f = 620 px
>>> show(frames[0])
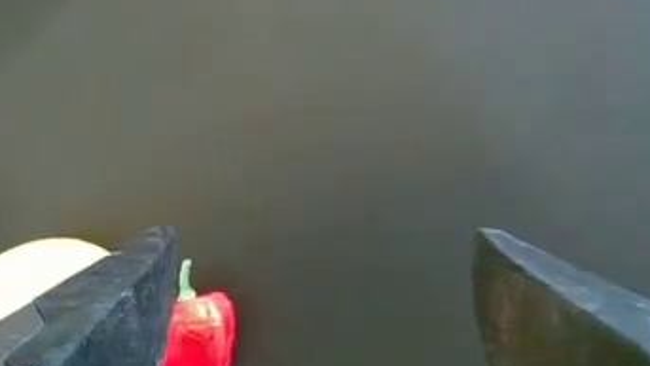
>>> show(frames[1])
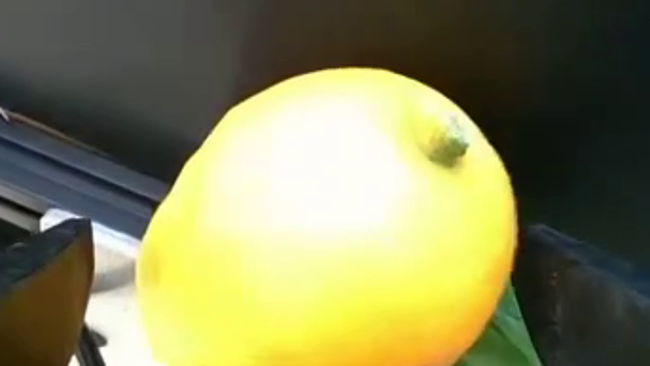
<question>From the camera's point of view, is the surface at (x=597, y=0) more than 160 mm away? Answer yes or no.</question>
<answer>no</answer>
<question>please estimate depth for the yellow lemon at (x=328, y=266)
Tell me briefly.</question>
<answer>Maybe 88 mm.</answer>
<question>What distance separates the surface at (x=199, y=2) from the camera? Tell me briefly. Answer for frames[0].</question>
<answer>That's 218 mm.</answer>
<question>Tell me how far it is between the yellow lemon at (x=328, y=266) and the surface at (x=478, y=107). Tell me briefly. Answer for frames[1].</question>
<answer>They're about 48 mm apart.</answer>
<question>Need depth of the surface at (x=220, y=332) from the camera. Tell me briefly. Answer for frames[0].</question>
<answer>The depth is 219 mm.</answer>
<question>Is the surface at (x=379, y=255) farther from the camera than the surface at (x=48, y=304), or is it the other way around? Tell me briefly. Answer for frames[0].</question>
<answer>The farther one is the surface at (x=379, y=255).</answer>
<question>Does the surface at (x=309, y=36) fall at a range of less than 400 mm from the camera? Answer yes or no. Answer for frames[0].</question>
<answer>yes</answer>
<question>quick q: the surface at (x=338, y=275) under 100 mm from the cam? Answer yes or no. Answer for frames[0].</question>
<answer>no</answer>
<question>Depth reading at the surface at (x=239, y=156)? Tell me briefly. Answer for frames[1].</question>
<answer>Depth: 97 mm.</answer>
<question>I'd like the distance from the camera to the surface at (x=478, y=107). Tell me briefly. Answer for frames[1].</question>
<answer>It's 118 mm away.</answer>
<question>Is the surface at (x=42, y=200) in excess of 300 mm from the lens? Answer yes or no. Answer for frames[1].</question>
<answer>no</answer>
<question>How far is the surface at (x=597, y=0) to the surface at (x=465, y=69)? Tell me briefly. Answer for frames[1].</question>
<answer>About 24 mm, straight-line.</answer>
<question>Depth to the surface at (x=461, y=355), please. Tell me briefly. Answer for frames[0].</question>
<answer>It's 95 mm away.</answer>
